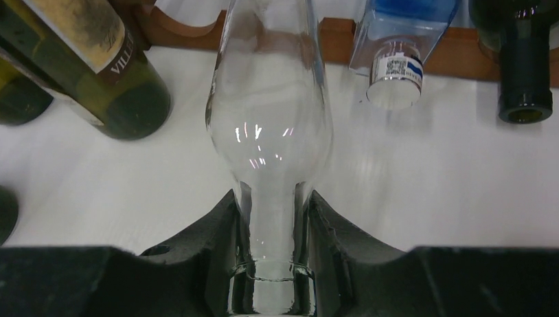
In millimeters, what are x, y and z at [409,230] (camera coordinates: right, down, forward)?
(94, 52, 215)

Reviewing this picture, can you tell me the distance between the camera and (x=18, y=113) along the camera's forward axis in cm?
28.4

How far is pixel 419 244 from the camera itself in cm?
21.0

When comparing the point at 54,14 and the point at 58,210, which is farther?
the point at 58,210

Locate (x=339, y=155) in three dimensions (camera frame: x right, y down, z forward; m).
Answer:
(0.049, -0.003, 0.245)

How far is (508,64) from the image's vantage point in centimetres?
22.2

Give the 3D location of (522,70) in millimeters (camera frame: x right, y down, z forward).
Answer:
(174, -63, 213)

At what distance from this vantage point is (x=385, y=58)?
0.190 m

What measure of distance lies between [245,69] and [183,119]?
0.523ft

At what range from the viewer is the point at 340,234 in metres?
0.086

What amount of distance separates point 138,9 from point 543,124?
37.4cm

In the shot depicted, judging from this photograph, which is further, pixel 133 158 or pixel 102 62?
pixel 133 158

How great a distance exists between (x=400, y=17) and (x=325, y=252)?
6.55 inches

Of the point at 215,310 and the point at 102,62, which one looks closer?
the point at 215,310

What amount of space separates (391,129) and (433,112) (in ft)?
0.132

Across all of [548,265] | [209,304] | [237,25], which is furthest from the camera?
[237,25]

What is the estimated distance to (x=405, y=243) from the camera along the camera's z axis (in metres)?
0.211

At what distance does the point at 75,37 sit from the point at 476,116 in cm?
29.7

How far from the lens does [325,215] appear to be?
10.4cm

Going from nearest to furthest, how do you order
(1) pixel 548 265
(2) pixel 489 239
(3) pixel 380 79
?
(1) pixel 548 265 < (3) pixel 380 79 < (2) pixel 489 239

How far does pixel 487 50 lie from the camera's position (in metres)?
0.241

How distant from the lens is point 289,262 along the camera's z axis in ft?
0.355

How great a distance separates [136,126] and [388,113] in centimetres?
21.8
